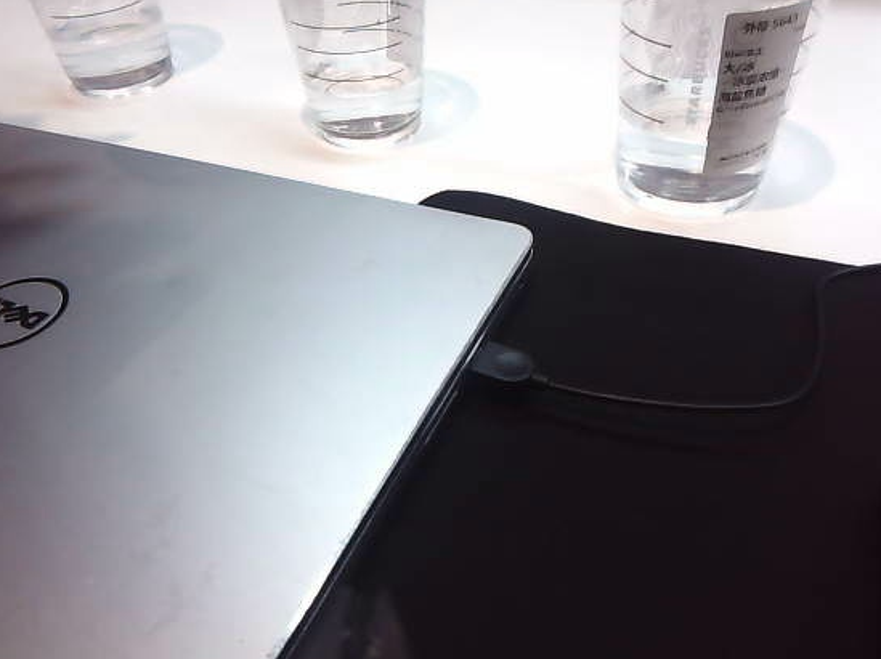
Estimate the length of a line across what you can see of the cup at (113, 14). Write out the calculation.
Real size ≈ 6.5 cm
Endpoints: (46, 30), (157, 4)
Size in the image = √((157 − 46)² + (30 − 4)²) = 114 px
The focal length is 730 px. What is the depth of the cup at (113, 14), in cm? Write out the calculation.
Distance from the camera = focal length × real size / size in the image = 730 × 6.5 / 114 = 41.6 cm
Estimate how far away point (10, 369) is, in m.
0.242
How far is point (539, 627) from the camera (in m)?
0.185
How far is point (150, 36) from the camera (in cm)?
45.0
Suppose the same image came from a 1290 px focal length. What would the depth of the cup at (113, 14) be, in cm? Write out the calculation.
Distance from the camera = focal length × real size / size in the image = 1290 × 6.5 / 114 = 73.6 cm
